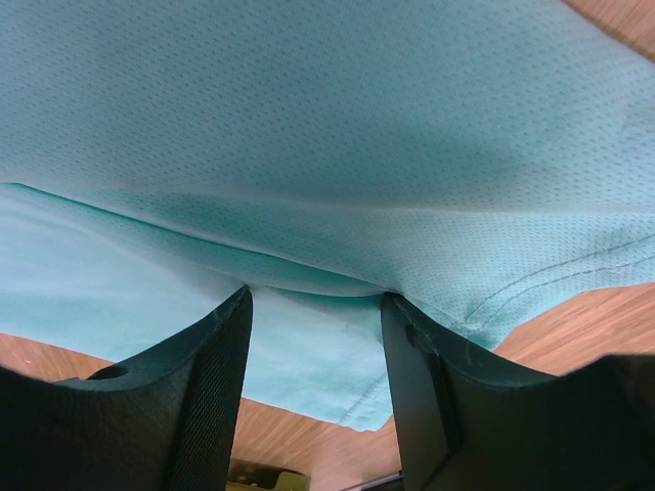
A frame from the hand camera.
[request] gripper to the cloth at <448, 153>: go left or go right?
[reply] right
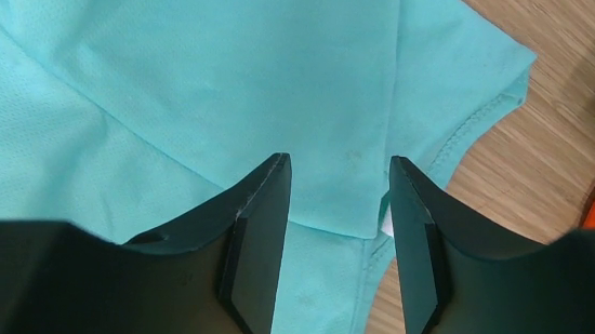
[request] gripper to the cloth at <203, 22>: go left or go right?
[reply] left
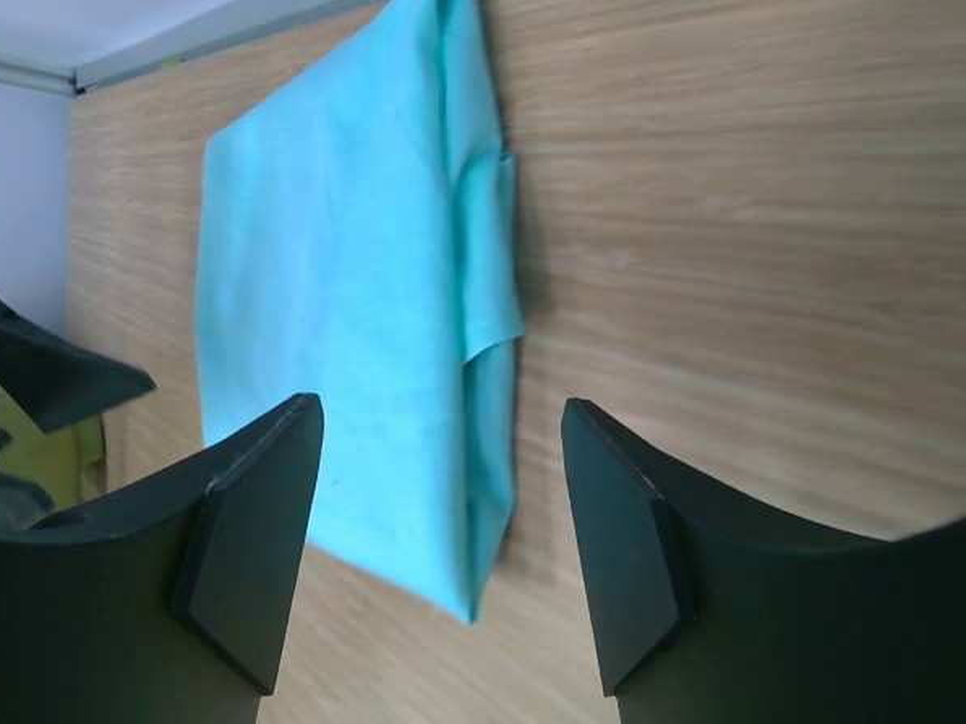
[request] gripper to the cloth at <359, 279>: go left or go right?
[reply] left
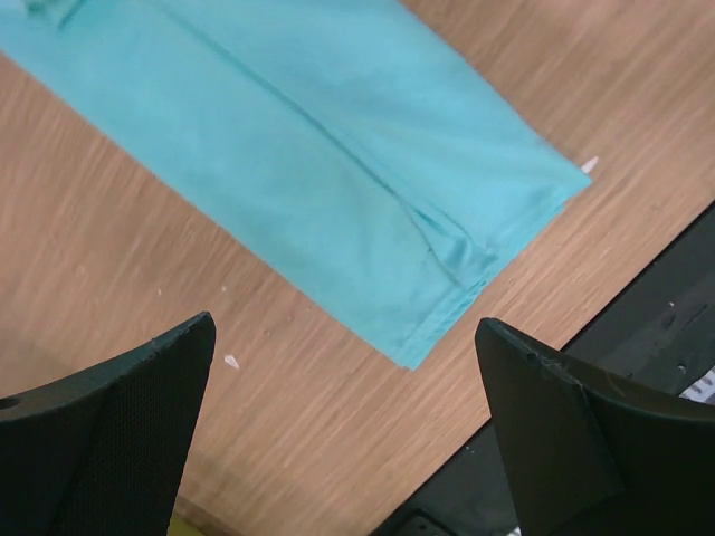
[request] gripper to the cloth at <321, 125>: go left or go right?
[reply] left
